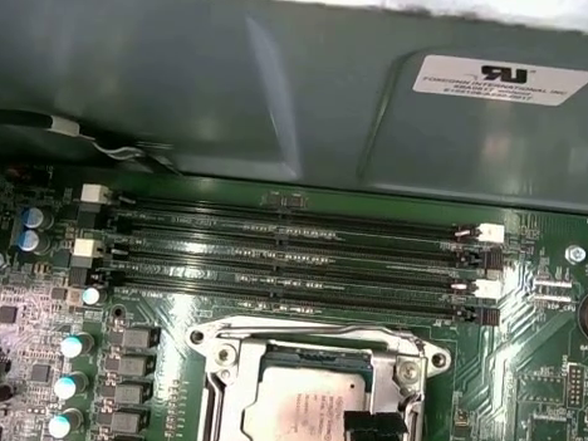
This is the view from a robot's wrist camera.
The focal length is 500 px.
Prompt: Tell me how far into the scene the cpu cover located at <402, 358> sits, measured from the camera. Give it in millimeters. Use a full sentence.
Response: From the lens, the cpu cover located at <402, 358> is about 185 mm away.

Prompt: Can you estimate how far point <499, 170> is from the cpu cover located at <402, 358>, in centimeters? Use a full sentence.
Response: As the crow flies, the cpu cover located at <402, 358> to point <499, 170> is 8.0 cm.

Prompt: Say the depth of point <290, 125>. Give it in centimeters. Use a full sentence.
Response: The z-distance from the camera to point <290, 125> is 13.3 cm.

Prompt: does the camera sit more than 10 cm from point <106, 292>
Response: yes

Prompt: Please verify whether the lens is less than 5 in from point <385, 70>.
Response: yes

